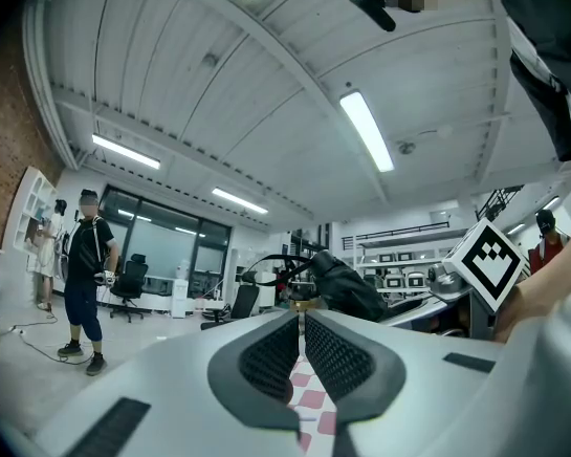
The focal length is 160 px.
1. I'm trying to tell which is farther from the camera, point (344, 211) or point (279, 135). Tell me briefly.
point (344, 211)
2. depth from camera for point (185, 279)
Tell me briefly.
Roughly 11.5 ft.
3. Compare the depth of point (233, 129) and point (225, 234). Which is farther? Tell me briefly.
The more distant is point (225, 234).
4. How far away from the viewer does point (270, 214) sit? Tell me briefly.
It's about 15.4 ft away.
